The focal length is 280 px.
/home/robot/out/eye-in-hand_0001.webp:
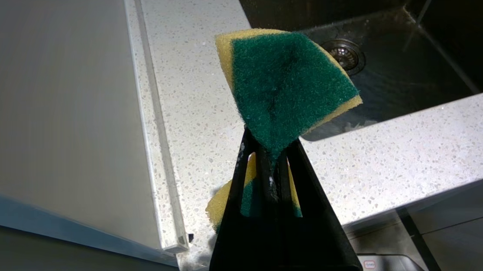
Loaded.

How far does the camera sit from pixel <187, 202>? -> 0.281 meters
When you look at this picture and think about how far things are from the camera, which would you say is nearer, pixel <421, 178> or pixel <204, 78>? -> Pixel <421, 178>
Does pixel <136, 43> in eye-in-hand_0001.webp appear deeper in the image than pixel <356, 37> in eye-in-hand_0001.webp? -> No
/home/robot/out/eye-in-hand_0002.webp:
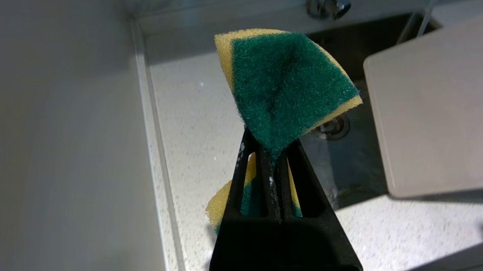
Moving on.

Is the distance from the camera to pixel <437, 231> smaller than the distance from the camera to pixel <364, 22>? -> Yes
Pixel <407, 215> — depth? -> 0.379 meters
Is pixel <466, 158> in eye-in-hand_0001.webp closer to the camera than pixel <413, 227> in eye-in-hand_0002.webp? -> Yes
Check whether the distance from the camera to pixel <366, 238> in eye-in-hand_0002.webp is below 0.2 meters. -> No
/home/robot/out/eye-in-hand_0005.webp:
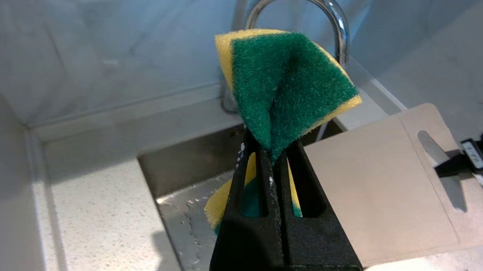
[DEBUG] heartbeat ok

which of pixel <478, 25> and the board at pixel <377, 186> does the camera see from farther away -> Pixel <478, 25>
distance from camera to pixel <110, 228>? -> 0.459 meters
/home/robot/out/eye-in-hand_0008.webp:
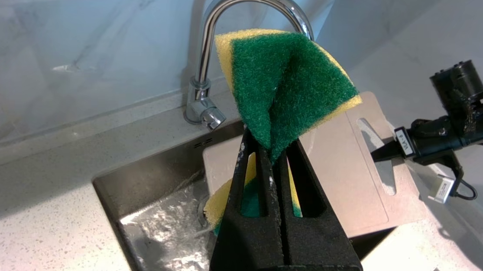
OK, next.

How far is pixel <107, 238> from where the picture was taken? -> 0.438 meters
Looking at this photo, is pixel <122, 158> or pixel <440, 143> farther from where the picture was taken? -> Pixel <122, 158>
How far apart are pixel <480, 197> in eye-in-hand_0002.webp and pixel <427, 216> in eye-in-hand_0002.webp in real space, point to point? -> 0.086 meters
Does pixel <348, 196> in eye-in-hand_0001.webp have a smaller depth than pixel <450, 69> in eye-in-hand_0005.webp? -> Yes
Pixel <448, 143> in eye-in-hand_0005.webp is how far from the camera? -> 0.423 meters
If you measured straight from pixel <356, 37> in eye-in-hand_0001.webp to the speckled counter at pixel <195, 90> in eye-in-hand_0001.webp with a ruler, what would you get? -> 0.562 meters
